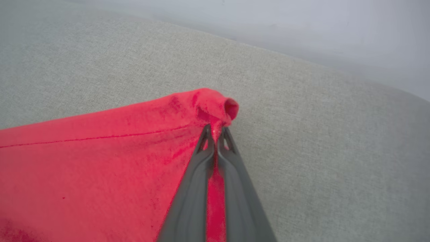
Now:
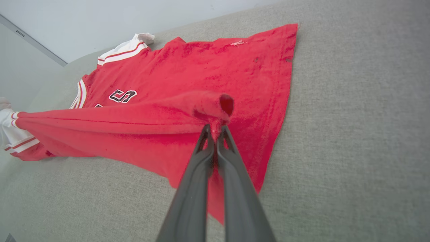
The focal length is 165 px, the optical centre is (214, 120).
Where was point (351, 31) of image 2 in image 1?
[369, 176]
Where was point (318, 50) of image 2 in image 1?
[337, 189]
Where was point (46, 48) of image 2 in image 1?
out of view
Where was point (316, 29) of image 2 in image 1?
[340, 154]
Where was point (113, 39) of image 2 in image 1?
out of view
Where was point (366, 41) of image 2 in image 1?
[376, 196]
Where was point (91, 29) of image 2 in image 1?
out of view
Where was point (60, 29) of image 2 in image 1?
out of view
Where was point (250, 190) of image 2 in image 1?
on the gripper
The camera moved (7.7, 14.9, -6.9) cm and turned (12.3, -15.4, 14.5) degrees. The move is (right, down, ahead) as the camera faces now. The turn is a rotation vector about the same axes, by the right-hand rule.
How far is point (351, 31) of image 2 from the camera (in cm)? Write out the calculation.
In image 1: (369, 176)
Lens distortion: too large to triangulate
Estimated depth ≈ 18.5 cm
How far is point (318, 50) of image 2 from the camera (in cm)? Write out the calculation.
In image 1: (337, 189)
Lens distortion: small
Corrected for the turn = (337, 189) rotated by (-12.3, 15.4, -14.5) degrees = (480, 211)
Disparity in x = 480 - 318 = 162 px
Pixels from centre = 480 - 214 = 266 px
Depth = (focal length × move right - pixels from centre × move ahead) / disparity = (165 × 7.7 - 266 × (-6.9)) / 162 = (1270.5 - (-1835.4)) / 162 = 3105.9 / 162 = 19.2 cm
